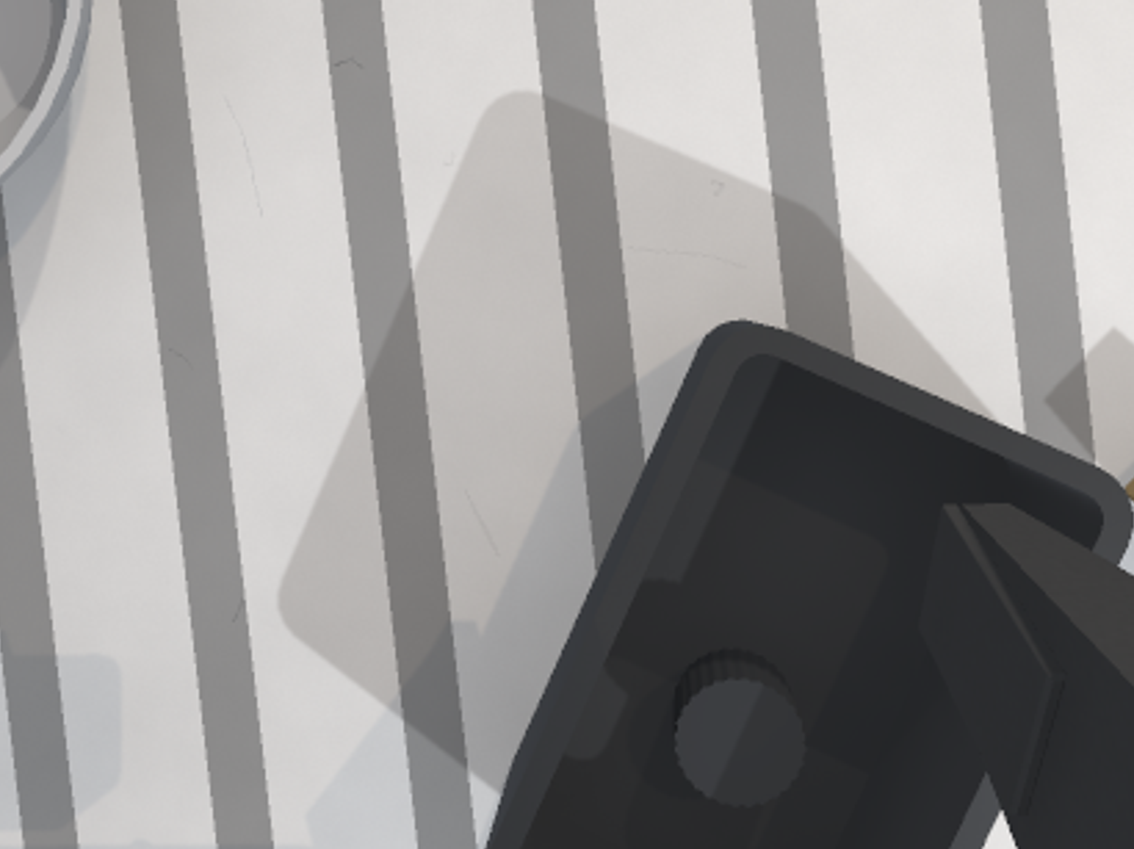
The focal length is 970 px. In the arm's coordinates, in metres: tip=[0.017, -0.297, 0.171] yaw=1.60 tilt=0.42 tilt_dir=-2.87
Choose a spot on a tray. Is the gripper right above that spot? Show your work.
Tray: at (833, 615)
Spot straight below the gripper: (569, 419)
Gap right in the image ≈ 0.060 m
Gap up in the image ≈ -0.044 m
Image right, in the arm's axes = (cos(yaw), sin(yaw)) = (cos(1.60), sin(1.60)) = (-0.029, 1.000)
Image up, in the arm's axes = (-sin(yaw), cos(yaw)) = (-1.000, -0.029)
Move = gap right * image right + gap up * image up = 0.060 * (-0.029, 1.000) + (-0.044) * (-1.000, -0.029) = (0.042, 0.061) m
Goal = tip + move = (0.017, -0.297) + (0.042, 0.061) = (0.059, -0.236) m
Distance to move = sqrt(0.042^2 + 0.061^2) = 0.074 m
Lined up (within 0.02 m)? 0.074 >= 0.02, so no
